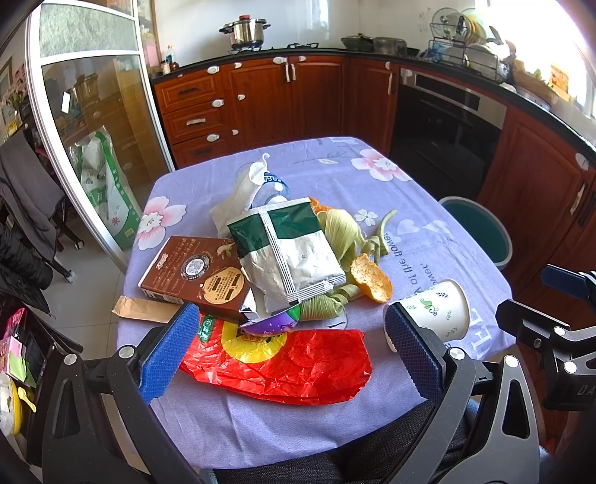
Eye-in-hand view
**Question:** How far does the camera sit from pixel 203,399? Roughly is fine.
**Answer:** 19 centimetres.

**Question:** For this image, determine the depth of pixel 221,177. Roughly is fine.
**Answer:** 49 centimetres.

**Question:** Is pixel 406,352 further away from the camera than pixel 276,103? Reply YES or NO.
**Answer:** NO.

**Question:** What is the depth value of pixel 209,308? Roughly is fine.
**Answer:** 24 centimetres.

